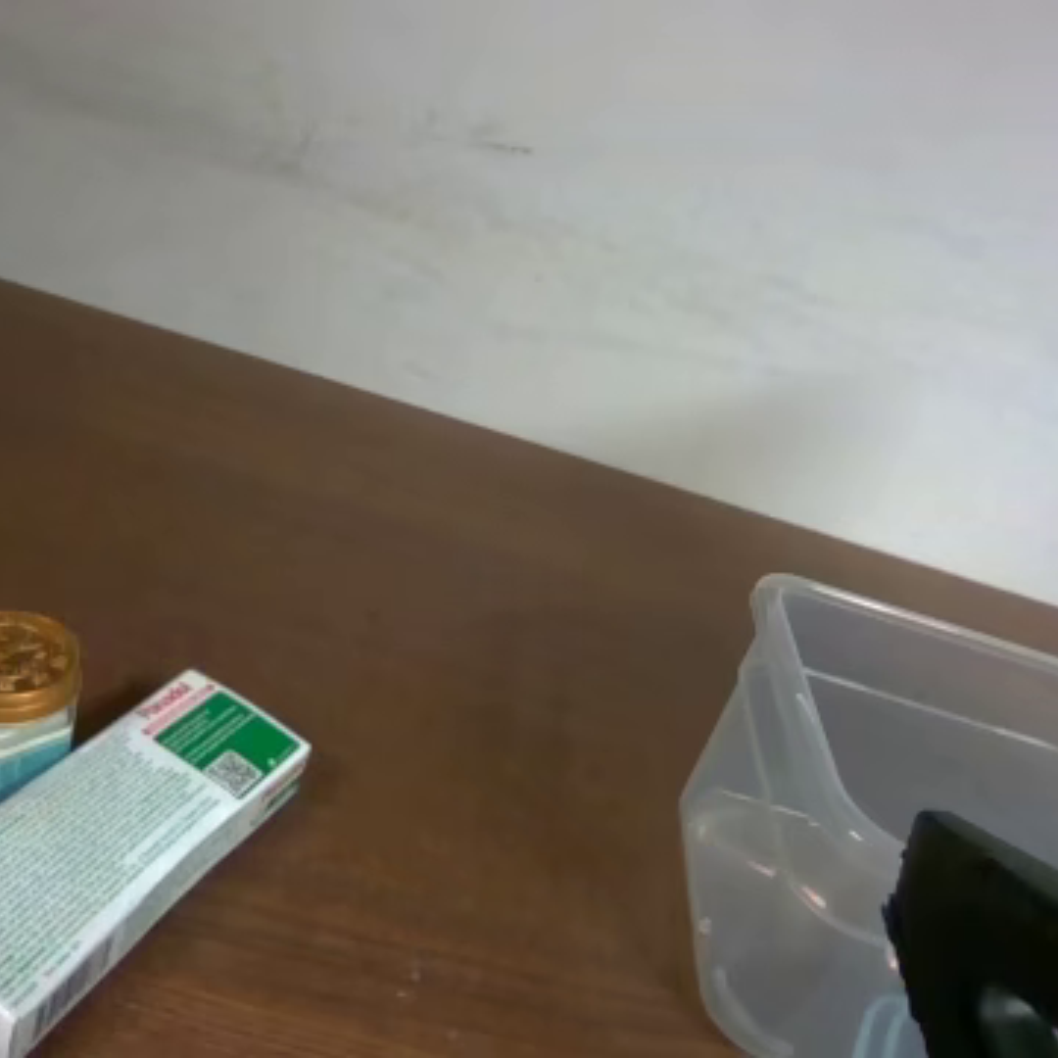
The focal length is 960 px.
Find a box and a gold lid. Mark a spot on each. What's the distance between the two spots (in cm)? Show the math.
Box: at (92, 850), depth ≈ 24.8 cm
Gold lid: at (7, 659), depth ≈ 26.7 cm
Gap in the image plane ≈ 5.6 cm
Depth gap = 26.7 - 24.8 = 1.9 cm
Distance = sqrt(gap in the image plane^2 + depth gap^2) = sqrt(5.6^2 + 1.9^2) = 5.9 cm
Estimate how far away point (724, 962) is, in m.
0.304
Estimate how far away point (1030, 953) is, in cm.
7.4
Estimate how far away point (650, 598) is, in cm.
50.7
